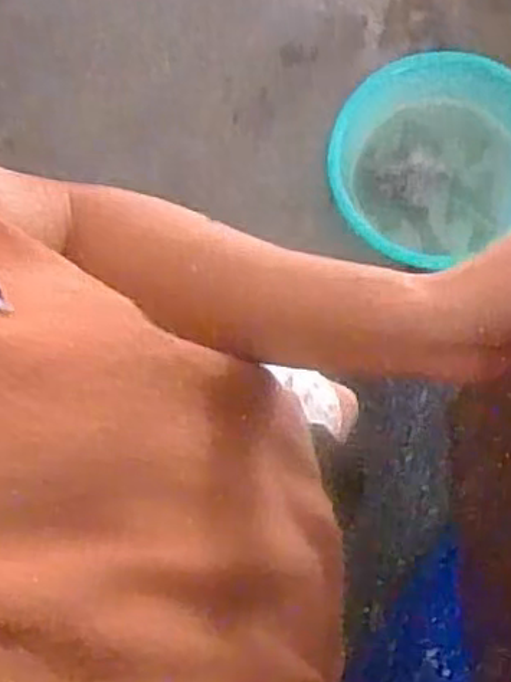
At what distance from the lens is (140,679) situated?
0.327m

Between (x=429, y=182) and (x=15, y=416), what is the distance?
1346 mm

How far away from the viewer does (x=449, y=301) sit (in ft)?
1.481

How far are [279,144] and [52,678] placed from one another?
1.733 metres

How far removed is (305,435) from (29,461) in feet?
0.853

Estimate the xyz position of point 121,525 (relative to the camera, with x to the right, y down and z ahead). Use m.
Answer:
(-0.050, 0.070, 0.344)

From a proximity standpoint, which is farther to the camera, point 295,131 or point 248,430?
point 295,131

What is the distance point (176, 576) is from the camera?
0.371 meters

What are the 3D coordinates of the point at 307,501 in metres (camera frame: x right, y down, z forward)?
(0.030, 0.094, 0.526)

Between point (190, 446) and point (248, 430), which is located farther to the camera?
point (248, 430)

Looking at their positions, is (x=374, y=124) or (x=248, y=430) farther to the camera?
(x=374, y=124)

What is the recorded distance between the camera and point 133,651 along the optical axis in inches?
12.87

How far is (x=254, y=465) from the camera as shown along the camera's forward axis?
1.530 ft

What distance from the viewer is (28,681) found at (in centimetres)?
28.2

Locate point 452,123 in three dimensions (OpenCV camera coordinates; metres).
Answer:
(0.335, -0.367, 1.548)

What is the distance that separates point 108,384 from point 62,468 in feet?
0.141

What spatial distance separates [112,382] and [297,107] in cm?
161.7

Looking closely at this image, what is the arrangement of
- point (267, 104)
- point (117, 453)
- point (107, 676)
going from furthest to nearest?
point (267, 104)
point (117, 453)
point (107, 676)

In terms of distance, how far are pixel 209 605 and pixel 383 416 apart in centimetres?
21.6

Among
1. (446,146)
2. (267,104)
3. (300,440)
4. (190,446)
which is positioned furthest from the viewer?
(267,104)

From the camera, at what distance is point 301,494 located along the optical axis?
518 millimetres

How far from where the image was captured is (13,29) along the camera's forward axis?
199.8 cm

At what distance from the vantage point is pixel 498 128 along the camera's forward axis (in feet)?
5.053
